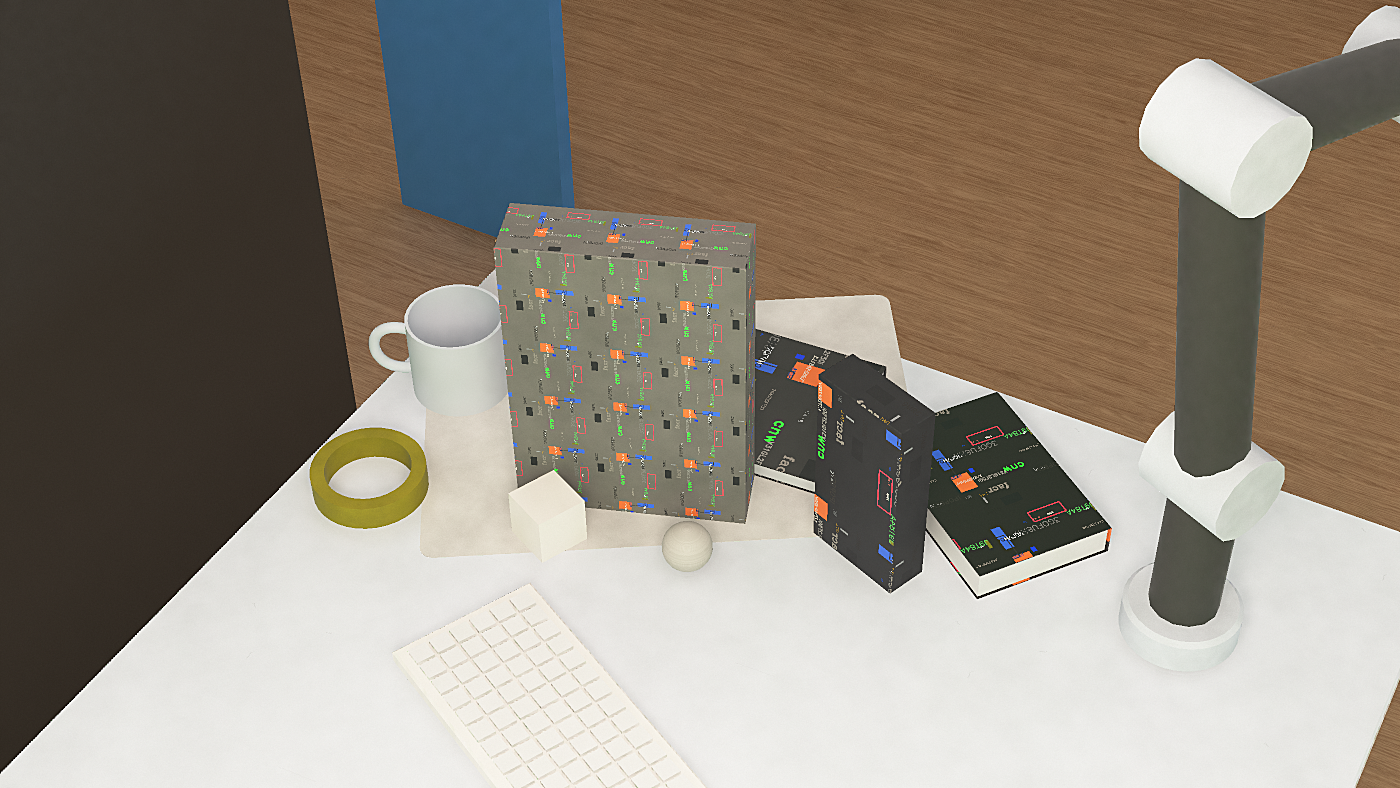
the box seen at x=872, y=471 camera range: 1.69 m
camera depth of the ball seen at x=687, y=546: 1.75 m
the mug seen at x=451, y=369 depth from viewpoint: 1.89 m
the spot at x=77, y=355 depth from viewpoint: 2.01 m
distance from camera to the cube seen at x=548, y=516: 1.77 m
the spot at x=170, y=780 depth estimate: 1.63 m
